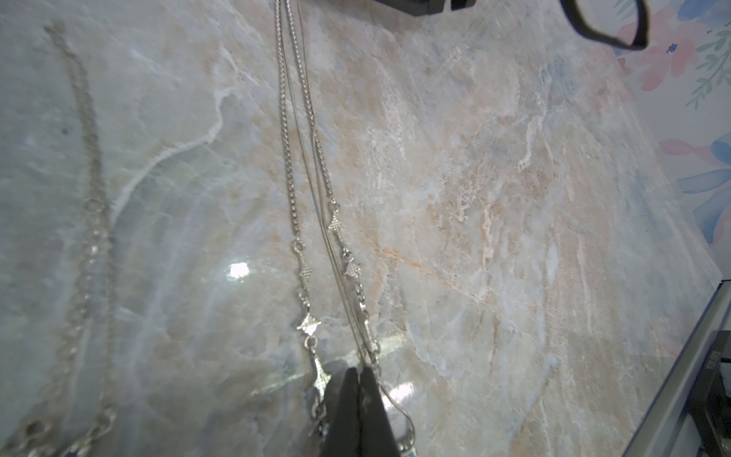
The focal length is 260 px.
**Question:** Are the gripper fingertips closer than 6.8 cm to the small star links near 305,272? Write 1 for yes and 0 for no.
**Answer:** 1

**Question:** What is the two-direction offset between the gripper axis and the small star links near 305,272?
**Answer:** left: 2.2 cm, up: 2.8 cm

